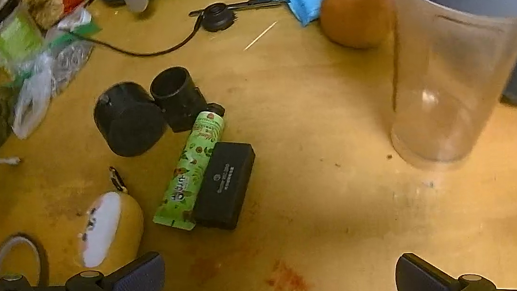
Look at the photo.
Operator: What's the minimum gripper opening that fits around the black box near <224, 183>?
Robot: 0.035 m
Operator: How long would the black box near <224, 183> be if I held it up to a ruler?
Robot: 0.070 m
Operator: Tell me the distance between the green tube near <190, 166> and the black box near <224, 183>.
Robot: 0.033 m
